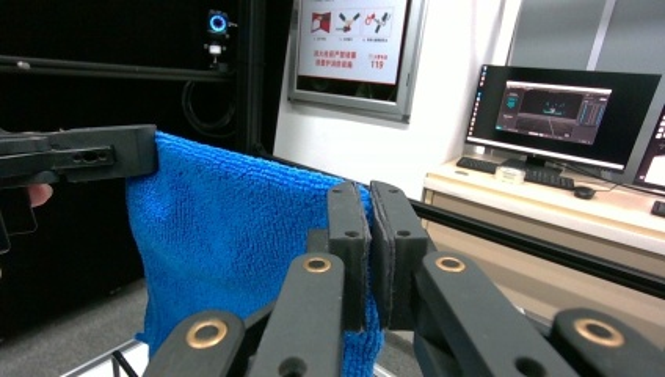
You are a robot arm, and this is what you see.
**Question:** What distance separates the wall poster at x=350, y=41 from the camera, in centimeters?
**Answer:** ~138.5 centimeters

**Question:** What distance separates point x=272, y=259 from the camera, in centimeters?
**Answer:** ~16.0 centimeters

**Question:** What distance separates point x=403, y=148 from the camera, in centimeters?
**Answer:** ~135.4 centimeters

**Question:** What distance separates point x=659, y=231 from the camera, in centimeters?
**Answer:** ~97.2 centimeters

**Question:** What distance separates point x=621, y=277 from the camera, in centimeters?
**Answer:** ~76.5 centimeters

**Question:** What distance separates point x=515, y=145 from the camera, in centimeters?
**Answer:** ~149.3 centimeters

